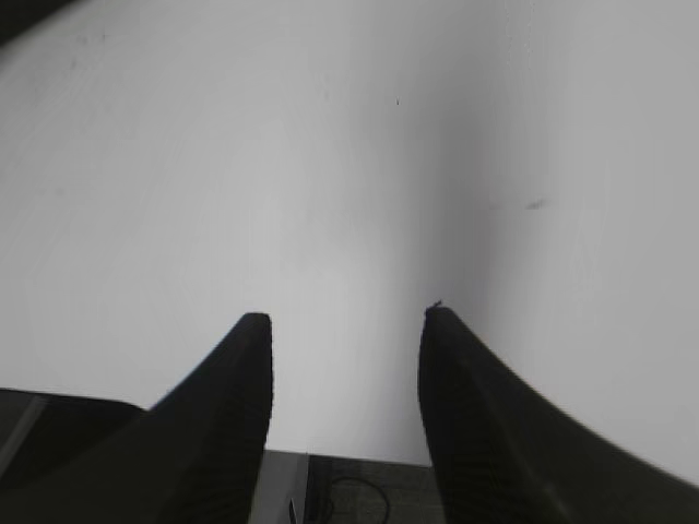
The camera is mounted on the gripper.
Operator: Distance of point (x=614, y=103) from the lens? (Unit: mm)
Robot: ~334 mm
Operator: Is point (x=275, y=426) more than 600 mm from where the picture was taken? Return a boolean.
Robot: False
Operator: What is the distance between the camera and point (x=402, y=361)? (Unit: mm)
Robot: ~358 mm
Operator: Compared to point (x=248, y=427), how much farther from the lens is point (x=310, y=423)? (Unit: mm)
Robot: ~266 mm
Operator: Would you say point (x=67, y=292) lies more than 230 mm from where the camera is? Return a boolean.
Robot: True
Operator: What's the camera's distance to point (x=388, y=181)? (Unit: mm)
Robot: ~340 mm
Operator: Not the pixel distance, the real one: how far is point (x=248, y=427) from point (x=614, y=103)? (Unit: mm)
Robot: ~321 mm
